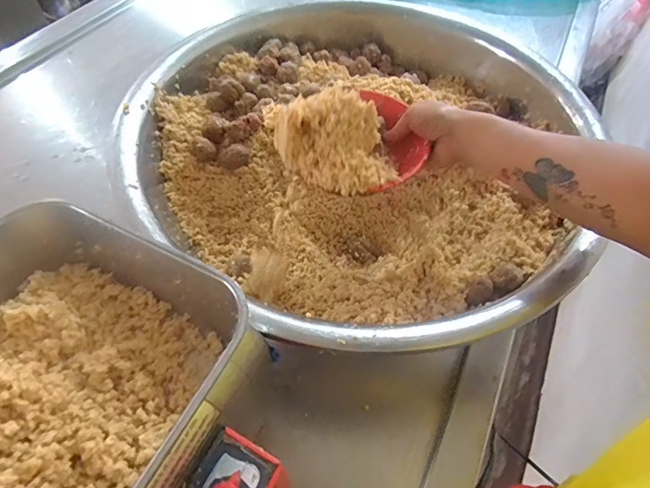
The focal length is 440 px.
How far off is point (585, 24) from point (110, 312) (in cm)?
119.9

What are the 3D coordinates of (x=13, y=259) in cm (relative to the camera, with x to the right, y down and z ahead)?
(-24.0, 1.2, 34.9)

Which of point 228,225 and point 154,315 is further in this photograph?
point 228,225

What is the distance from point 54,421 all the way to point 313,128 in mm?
324

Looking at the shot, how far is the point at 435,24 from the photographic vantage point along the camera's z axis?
0.717 m

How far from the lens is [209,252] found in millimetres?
592

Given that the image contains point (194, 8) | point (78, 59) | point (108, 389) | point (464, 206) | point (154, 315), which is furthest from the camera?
point (194, 8)

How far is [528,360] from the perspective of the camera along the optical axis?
1370 millimetres

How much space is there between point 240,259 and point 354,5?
49.4 centimetres

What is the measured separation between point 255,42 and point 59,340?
0.573m

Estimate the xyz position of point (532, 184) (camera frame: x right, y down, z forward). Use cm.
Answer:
(20.1, -5.8, 41.7)

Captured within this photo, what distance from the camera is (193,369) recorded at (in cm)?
32.6

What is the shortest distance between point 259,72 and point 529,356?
1.187m

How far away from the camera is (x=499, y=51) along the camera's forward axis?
0.666 metres

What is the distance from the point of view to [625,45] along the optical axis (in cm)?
182.9

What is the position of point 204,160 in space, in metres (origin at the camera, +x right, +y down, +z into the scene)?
(-0.164, -0.115, 0.605)

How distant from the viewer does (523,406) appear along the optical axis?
1.321m

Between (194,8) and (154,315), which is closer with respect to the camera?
(154,315)

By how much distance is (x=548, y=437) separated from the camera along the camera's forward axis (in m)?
1.128

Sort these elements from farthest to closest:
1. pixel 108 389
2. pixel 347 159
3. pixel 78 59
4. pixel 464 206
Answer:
pixel 78 59
pixel 464 206
pixel 347 159
pixel 108 389

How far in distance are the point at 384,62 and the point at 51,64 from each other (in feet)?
2.289

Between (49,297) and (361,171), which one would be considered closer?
(49,297)

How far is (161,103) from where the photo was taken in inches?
23.43
